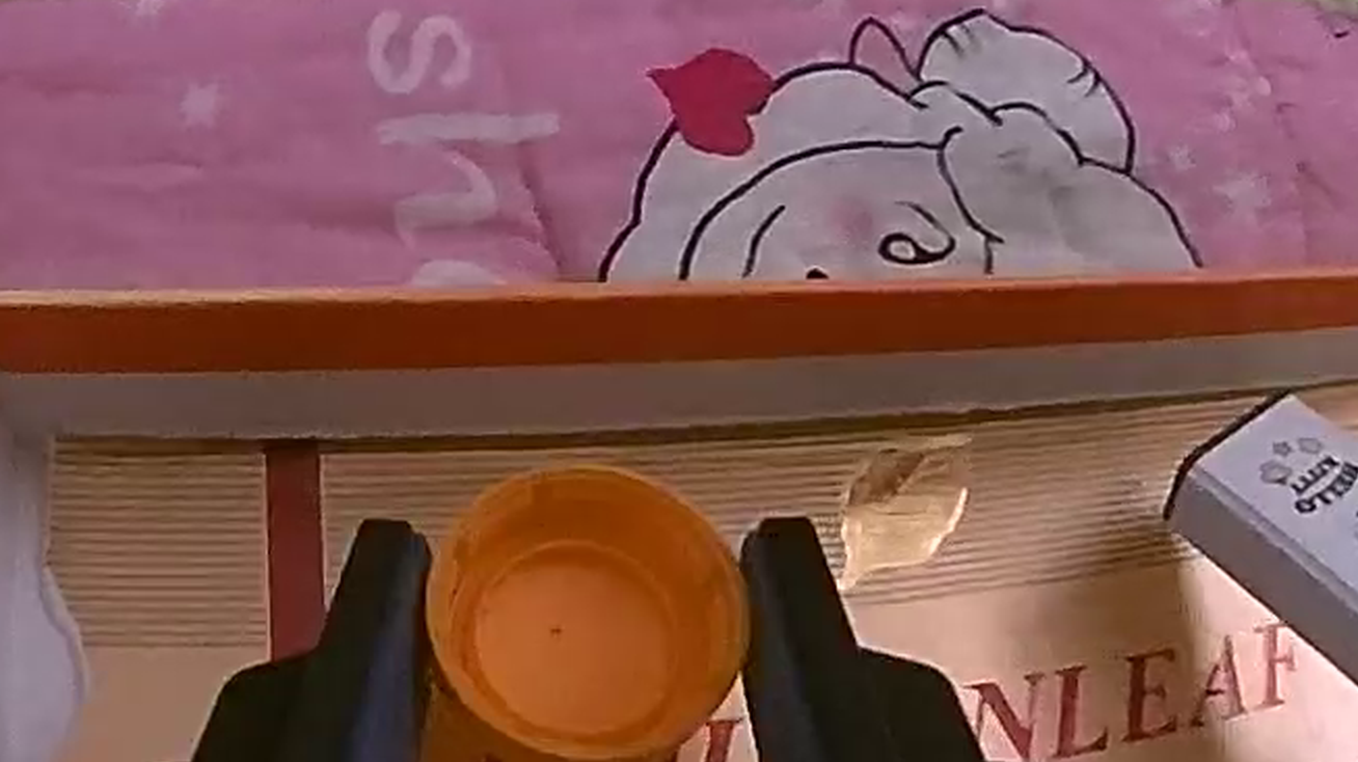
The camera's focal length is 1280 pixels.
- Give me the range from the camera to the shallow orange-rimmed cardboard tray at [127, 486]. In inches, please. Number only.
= 5.4
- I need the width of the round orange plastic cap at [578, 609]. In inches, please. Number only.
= 1.2
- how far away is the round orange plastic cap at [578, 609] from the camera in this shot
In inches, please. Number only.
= 4.7
